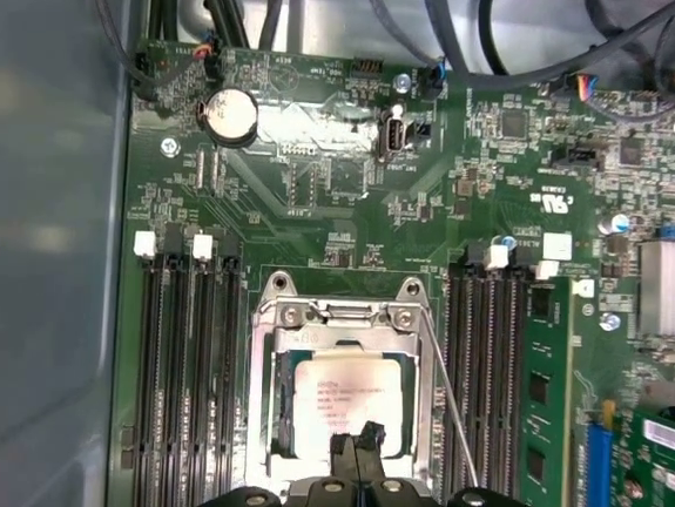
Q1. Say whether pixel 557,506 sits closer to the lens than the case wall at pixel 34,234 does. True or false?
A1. False

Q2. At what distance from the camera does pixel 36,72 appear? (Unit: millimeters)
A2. 117 mm

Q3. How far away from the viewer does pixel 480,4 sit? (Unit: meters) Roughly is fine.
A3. 0.22 m

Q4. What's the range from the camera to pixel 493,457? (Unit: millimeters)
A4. 198 mm

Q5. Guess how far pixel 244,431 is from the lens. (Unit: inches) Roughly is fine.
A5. 7 in

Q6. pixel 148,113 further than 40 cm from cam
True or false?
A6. False

